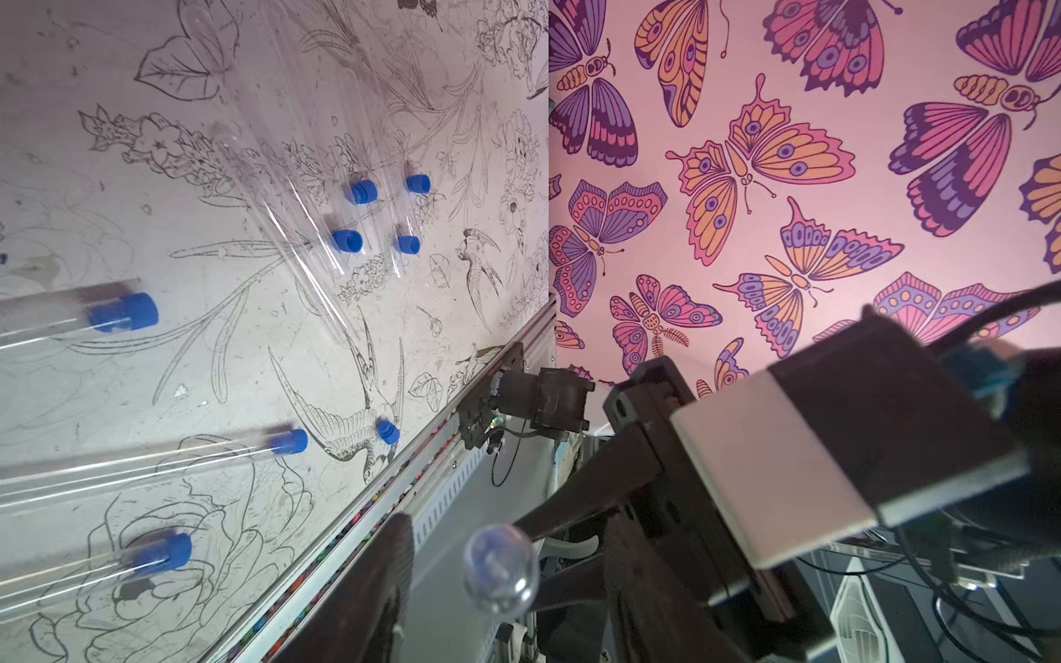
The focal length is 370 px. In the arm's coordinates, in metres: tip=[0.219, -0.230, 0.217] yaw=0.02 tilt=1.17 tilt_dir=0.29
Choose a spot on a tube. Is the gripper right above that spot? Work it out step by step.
Tube: at (94, 473)
Going straight down, the gripper lands at: (112, 397)
Error right in the image ≈ -0.012 m
Error up in the image ≈ -0.031 m
Image right, in the arm's axes = (cos(yaw), sin(yaw)) = (cos(0.02), sin(0.02)) = (1.000, 0.020)
Image up, in the arm's axes = (-sin(yaw), cos(yaw)) = (-0.020, 1.000)
Move = error right · image right + error up · image up = -0.012 · (1.000, 0.020) + (-0.031) · (-0.020, 1.000) = (-0.011, -0.031) m
Target = tip + move = (0.219, -0.230) + (-0.011, -0.031) = (0.208, -0.261) m
Distance to move = √((-0.011)² + (-0.031)²) = 0.033 m
Lined up (within 0.02 m)? 0.033 ≥ 0.02, so no
